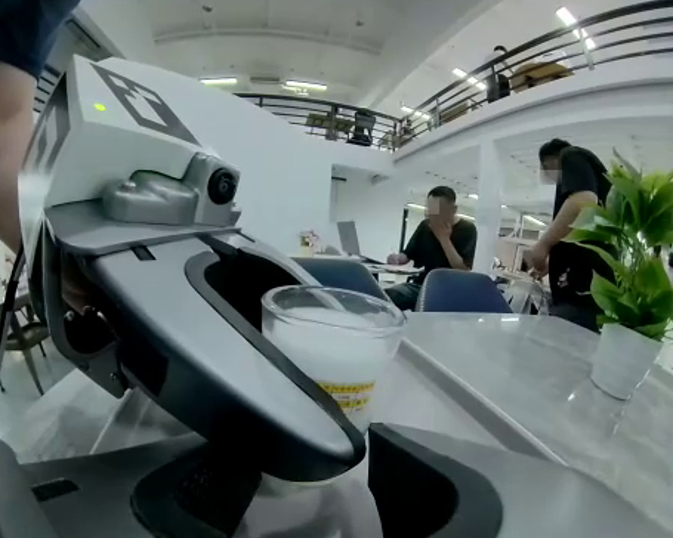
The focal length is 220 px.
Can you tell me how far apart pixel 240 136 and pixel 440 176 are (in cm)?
434.4

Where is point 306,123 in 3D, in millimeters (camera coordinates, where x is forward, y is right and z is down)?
(4551, -567, -3179)

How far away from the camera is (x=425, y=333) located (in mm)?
361

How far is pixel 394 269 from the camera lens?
4.012 feet

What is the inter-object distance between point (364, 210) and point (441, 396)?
6.16 m

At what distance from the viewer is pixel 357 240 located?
1.39 metres

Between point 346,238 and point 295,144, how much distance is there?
199.1 cm

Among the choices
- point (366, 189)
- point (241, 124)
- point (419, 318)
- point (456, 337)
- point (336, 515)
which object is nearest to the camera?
point (336, 515)

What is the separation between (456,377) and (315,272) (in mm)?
400

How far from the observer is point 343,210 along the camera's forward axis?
5839 mm

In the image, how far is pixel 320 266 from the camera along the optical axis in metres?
0.55

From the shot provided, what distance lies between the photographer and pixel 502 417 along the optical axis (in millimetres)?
129

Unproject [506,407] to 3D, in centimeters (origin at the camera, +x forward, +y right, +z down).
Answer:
(17.2, 17.8, 12.9)

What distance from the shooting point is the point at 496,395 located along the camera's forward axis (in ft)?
0.63

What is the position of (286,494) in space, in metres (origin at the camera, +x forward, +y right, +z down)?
(0.082, -0.025, 0.122)

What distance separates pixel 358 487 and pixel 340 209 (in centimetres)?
595.5

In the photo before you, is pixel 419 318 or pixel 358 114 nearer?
pixel 419 318

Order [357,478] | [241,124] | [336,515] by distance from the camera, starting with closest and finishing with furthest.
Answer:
[336,515] < [357,478] < [241,124]

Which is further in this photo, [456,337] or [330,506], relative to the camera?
[456,337]

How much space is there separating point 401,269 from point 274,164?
2.31m

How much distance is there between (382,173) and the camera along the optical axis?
4.88 metres

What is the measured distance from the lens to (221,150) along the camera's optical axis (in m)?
2.47

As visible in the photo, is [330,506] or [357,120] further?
[357,120]
